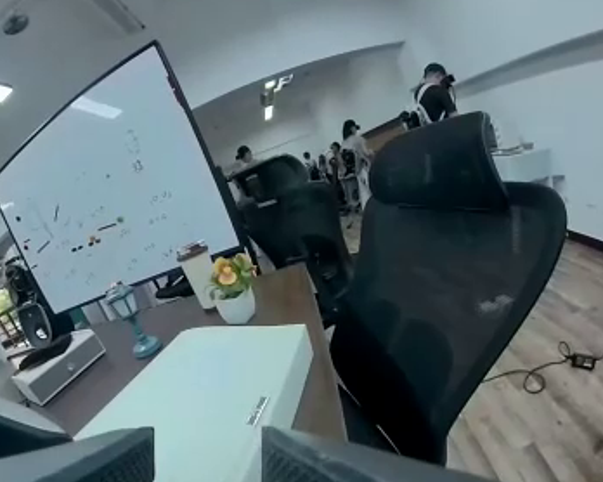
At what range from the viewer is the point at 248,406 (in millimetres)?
228

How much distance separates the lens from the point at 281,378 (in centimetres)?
26.4

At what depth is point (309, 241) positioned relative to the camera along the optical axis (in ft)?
4.19

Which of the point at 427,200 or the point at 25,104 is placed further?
the point at 25,104

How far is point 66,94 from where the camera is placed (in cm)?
226.4

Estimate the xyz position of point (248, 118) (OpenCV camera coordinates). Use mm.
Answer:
(-778, -2093, 4394)

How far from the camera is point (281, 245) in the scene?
1307 mm

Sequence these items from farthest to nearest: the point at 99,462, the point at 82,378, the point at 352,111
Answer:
the point at 352,111, the point at 82,378, the point at 99,462

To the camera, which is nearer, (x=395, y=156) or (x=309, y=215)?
(x=395, y=156)

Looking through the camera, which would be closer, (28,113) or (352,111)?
(28,113)

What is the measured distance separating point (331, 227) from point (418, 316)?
0.70 metres

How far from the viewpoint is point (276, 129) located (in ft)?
14.92

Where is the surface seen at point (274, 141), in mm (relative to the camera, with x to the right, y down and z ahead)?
(-394, -1725, 4615)

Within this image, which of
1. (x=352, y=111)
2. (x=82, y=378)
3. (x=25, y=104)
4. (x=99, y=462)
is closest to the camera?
(x=99, y=462)

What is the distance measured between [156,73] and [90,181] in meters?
0.53

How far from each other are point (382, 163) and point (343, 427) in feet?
1.91

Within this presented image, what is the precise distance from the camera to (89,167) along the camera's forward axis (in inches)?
34.72

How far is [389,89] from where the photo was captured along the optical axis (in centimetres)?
364.0

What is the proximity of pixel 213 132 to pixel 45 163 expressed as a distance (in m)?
3.91

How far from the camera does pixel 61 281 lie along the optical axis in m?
0.95

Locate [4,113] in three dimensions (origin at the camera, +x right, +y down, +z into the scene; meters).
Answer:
(-3.629, -2.093, 1.988)

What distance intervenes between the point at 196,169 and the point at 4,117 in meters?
3.86

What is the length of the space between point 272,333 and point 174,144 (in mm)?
866
